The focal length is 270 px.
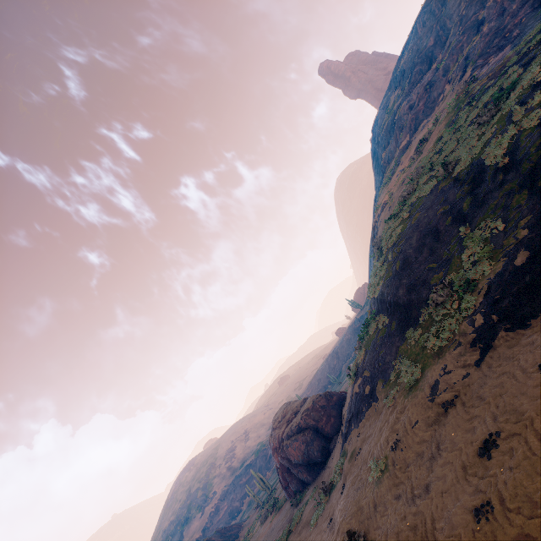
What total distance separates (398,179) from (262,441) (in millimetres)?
62831

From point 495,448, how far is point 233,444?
3203 inches

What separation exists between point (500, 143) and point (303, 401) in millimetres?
21912

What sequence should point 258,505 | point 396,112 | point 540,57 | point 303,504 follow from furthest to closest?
point 396,112, point 258,505, point 303,504, point 540,57

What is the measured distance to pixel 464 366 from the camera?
8.79m

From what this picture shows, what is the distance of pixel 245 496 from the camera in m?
54.0

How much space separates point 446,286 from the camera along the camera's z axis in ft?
36.9

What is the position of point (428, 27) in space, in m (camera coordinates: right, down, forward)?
(23.00, -35.46, 39.47)

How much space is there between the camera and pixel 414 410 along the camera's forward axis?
9398 millimetres

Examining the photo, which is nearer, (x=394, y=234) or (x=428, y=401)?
(x=428, y=401)

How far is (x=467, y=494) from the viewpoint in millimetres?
5898

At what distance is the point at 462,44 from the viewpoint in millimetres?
28984

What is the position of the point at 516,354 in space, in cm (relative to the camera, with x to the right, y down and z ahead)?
(674, 230, 739)

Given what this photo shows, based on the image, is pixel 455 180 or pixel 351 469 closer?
pixel 351 469

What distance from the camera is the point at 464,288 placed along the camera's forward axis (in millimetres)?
10266

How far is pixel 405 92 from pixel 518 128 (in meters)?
36.3

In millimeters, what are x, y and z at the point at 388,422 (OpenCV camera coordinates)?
(4751, 6113, 10898)

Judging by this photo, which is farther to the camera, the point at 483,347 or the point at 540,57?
the point at 540,57

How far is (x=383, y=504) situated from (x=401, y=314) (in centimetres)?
828

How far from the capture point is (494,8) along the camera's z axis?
1014 inches

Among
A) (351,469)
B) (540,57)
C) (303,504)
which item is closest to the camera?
(351,469)

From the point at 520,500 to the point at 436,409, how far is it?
3949 mm

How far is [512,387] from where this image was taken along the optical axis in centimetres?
669
